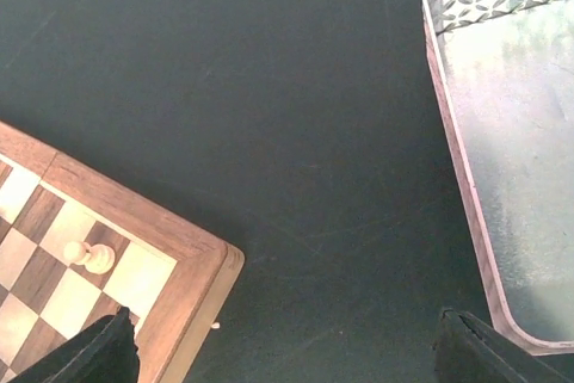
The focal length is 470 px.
How far away does the board @ (x=18, y=302) sit from the point where this was shot?
A: 267 millimetres
B: 142 millimetres
A
How far does the board @ (x=18, y=302) sit to either side of the jaws?
A: right: 151 millimetres
B: left: 151 millimetres
B
